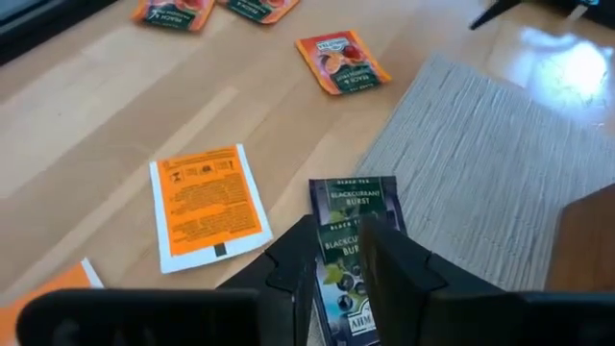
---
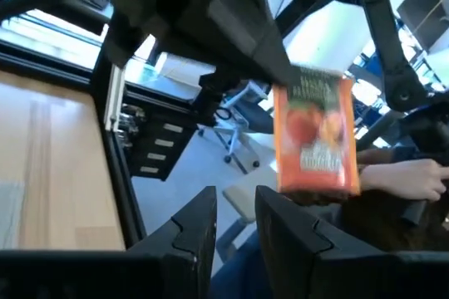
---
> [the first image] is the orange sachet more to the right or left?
left
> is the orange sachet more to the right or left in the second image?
right
